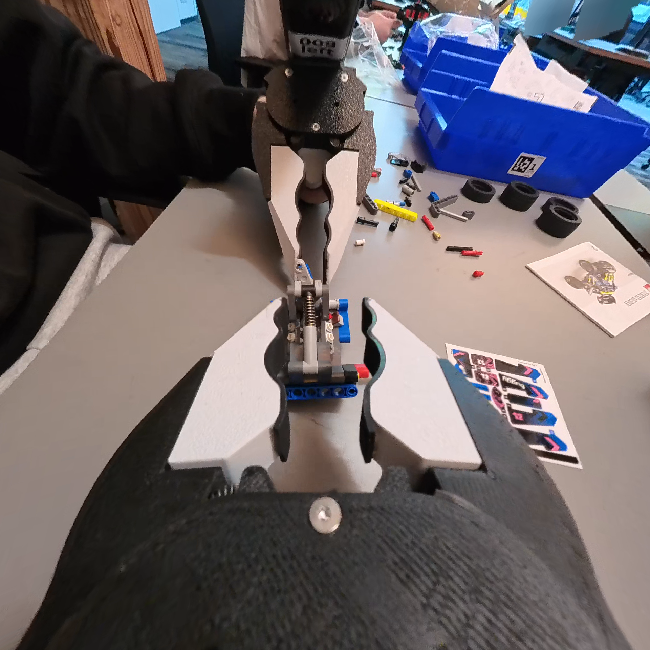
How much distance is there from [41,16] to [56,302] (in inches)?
10.02

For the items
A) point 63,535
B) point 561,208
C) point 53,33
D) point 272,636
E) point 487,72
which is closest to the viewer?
point 272,636

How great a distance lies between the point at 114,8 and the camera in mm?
533

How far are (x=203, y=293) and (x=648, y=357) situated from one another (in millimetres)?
402

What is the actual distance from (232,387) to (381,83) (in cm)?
87.9

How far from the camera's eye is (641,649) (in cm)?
13.2

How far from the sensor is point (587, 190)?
0.440 metres

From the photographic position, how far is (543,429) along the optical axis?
0.635 ft

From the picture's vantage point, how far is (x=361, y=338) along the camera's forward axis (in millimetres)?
214

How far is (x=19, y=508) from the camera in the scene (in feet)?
0.412

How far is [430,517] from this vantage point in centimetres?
4.9

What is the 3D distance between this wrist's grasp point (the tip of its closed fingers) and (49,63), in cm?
35.6

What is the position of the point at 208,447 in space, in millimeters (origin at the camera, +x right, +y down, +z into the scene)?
(-28, 29, 65)

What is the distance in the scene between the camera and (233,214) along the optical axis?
0.280 m

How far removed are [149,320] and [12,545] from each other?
124mm

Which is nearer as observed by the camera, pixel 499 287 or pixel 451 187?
pixel 499 287

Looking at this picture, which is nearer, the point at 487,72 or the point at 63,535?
the point at 63,535

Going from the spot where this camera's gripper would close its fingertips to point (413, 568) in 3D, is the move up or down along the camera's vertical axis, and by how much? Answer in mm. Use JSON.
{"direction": "down", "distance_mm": 53}

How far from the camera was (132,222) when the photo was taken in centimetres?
85.0

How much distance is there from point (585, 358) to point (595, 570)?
161 mm

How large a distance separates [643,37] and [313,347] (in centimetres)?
423.5

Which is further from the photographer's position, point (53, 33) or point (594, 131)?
point (594, 131)

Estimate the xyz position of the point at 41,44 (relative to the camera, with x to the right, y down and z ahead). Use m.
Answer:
(-0.255, -0.252, 0.245)

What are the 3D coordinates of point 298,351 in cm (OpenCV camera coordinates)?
(-1.6, 1.6, 16.4)

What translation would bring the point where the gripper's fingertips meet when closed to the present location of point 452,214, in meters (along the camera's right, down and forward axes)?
(0.161, -0.125, 0.193)

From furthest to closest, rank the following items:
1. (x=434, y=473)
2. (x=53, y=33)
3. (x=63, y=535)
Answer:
(x=53, y=33) → (x=63, y=535) → (x=434, y=473)

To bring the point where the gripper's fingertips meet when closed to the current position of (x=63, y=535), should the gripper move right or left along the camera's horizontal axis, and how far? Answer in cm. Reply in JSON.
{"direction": "left", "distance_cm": 11.8}
